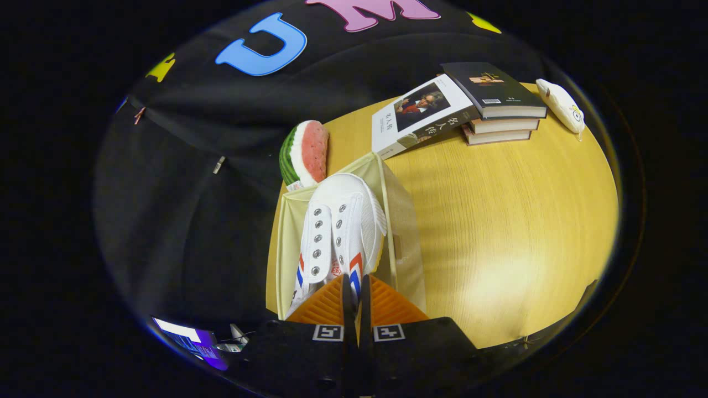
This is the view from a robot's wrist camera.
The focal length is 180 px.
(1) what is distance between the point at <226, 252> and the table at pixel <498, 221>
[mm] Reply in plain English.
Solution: I'd say 1076 millimetres.
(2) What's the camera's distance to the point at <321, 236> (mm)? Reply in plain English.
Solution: Roughly 162 millimetres.
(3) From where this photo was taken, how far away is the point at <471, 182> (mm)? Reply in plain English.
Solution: Estimated at 312 millimetres.
